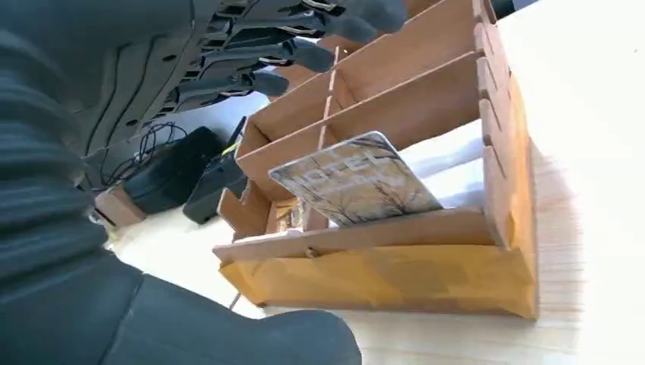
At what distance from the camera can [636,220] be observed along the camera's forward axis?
0.151 meters

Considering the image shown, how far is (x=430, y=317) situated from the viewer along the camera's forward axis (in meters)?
0.169

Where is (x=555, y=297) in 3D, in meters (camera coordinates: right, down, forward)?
(0.103, 0.049, 0.143)

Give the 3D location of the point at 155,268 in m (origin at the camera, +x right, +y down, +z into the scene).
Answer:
(-0.239, 0.121, 0.473)

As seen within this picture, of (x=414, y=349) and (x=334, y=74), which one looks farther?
(x=334, y=74)

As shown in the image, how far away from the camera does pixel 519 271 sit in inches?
5.06

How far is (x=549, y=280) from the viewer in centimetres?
15.0

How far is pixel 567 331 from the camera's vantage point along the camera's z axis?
0.130 meters

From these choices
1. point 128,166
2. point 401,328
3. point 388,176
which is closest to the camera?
point 388,176

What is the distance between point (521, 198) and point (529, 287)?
43mm

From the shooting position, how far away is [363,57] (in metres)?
0.219

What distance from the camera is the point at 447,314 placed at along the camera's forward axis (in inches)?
6.48

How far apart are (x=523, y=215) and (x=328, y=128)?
4.56 inches

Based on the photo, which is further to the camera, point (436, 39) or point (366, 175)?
point (436, 39)

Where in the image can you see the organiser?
(426, 266)

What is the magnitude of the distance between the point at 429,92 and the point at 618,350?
0.438 ft

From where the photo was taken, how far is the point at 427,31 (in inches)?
7.80

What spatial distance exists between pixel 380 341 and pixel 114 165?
82.7 cm
